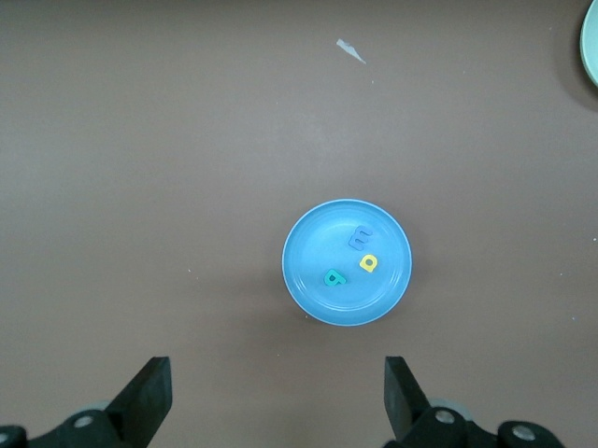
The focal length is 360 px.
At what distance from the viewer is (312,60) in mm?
553

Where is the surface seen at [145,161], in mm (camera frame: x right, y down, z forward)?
(-252, -108, 580)

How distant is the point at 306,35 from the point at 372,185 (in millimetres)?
249

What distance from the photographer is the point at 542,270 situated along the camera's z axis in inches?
22.18

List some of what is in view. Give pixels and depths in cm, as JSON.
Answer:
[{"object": "blue plate", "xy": [314, 247], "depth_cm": 57.5}]

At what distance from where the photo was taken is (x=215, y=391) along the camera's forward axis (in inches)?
24.04

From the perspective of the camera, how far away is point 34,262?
606mm

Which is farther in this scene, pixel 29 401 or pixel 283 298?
pixel 29 401

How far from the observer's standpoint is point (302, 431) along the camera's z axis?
0.609m

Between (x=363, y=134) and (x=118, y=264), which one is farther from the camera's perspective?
(x=118, y=264)

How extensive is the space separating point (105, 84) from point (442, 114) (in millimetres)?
532

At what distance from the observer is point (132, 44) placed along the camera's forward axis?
564 mm

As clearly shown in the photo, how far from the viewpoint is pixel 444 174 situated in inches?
21.99

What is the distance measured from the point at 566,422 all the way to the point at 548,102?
51.1 centimetres

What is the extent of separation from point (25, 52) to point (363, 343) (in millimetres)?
716

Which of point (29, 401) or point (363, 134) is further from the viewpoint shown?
point (29, 401)

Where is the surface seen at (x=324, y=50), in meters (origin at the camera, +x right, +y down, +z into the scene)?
(0.035, -0.271, 0.550)

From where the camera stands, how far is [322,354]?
1.951 ft
